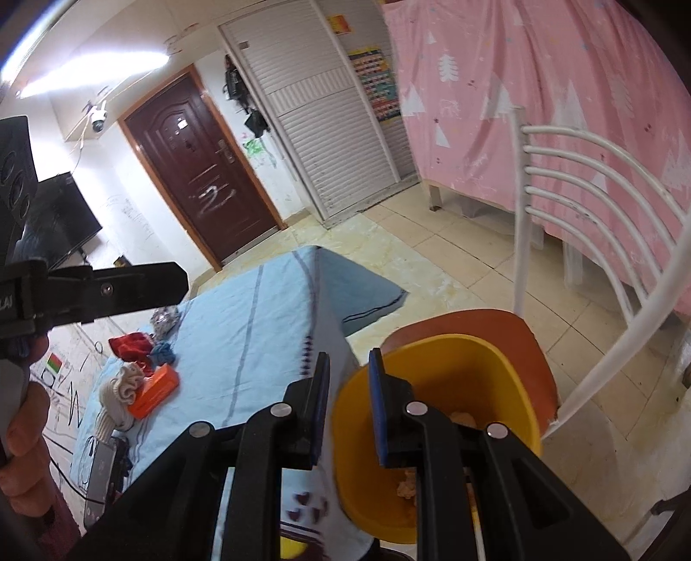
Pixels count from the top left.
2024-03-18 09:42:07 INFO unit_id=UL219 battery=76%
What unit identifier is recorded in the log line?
The recorded unit identifier is UL219.
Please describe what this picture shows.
The picture shows a tiled room viewed past a black gripper, with a cloth-covered table holding assorted items, a yellow basin on a chair, a pink patterned curtain and a dark reddish-brown door.
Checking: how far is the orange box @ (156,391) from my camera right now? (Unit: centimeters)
24.7
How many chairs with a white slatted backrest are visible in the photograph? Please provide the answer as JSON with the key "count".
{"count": 1}
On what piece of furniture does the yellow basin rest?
On the chair.
